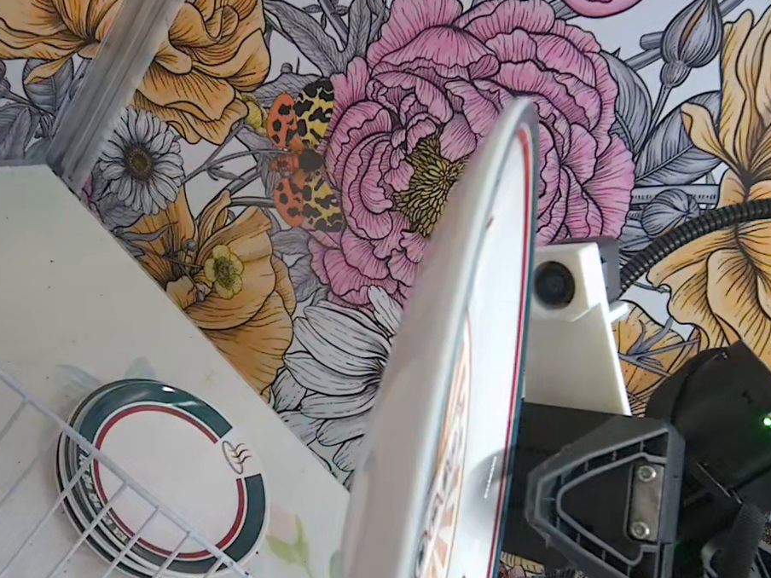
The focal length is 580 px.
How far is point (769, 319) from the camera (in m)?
0.560
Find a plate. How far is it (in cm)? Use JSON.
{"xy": [159, 433], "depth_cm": 52.0}
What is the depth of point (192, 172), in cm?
71.5
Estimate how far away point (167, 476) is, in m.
0.500
